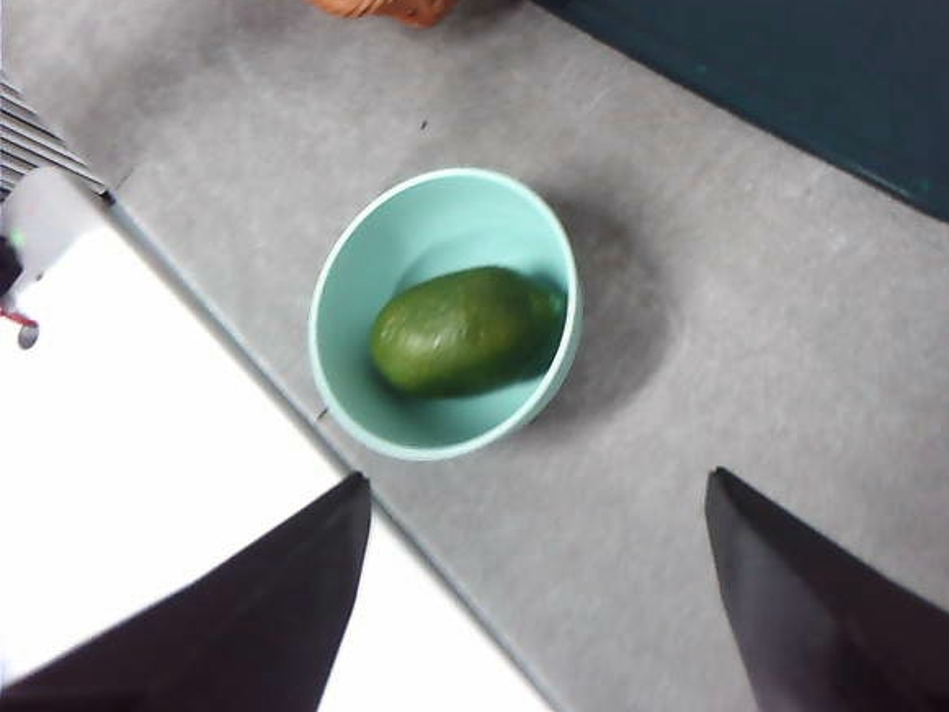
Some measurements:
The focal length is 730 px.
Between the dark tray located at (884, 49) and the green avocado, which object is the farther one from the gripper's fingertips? The dark tray.
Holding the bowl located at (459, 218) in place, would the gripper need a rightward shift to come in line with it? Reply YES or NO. NO.
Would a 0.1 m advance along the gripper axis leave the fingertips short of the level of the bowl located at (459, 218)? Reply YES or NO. YES.
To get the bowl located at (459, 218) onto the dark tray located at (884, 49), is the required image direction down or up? Up.
